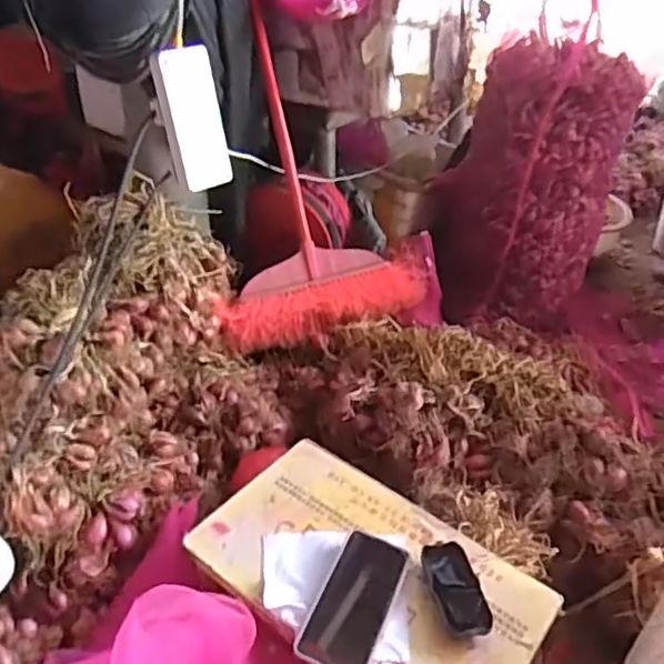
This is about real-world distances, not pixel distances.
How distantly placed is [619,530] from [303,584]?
417 mm

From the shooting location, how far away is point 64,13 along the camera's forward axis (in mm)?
902

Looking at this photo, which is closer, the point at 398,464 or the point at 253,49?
the point at 398,464

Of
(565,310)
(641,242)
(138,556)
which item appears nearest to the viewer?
(138,556)

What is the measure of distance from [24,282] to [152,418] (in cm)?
26.7

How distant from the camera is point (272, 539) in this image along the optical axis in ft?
2.576

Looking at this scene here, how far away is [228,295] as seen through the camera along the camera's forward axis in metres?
1.153

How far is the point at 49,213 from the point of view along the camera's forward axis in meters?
1.691

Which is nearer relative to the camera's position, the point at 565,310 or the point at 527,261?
the point at 527,261

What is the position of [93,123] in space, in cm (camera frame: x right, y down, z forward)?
(-66.1, -57.8, 180.0)

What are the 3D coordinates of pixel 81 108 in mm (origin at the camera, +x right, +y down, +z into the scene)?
(-694, -620, 1798)

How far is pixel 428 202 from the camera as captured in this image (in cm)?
156.1

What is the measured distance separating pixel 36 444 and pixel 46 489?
0.070m

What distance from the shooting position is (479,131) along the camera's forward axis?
1449 millimetres

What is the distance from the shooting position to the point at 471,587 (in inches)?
27.93

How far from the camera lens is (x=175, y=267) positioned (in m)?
1.076

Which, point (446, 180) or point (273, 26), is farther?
point (446, 180)

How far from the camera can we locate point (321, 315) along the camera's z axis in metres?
1.201

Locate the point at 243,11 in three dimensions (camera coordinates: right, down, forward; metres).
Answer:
(-0.149, -0.541, 1.094)

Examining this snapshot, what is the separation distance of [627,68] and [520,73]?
7.82 inches

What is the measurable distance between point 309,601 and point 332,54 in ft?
3.079

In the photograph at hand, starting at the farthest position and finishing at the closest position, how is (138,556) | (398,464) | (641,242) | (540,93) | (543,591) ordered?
(641,242) → (540,93) → (398,464) → (138,556) → (543,591)

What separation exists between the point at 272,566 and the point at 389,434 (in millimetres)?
282
